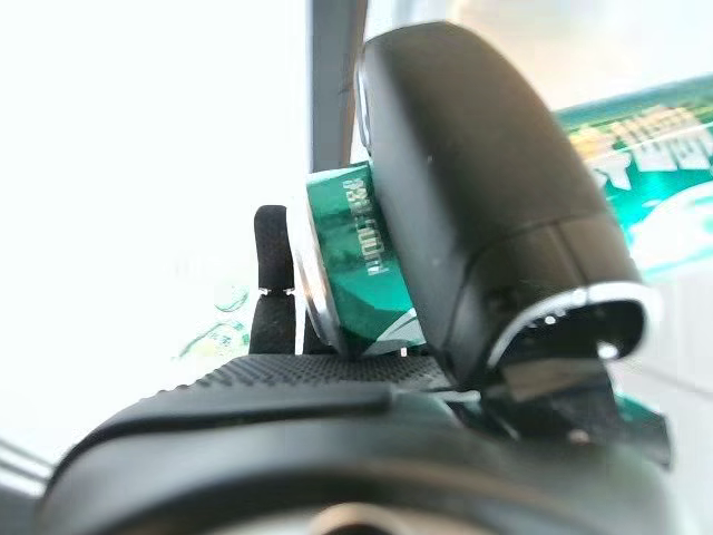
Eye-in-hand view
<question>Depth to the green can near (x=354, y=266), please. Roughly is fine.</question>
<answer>Roughly 8 cm.</answer>
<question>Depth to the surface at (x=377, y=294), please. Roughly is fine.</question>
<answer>Roughly 8 cm.</answer>
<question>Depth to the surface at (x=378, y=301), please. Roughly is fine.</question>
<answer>Roughly 8 cm.</answer>
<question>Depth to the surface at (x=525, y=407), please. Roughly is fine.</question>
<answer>Roughly 5 cm.</answer>
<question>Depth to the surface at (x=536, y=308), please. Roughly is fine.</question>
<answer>Roughly 4 cm.</answer>
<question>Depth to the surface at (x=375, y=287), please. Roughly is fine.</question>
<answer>Roughly 8 cm.</answer>
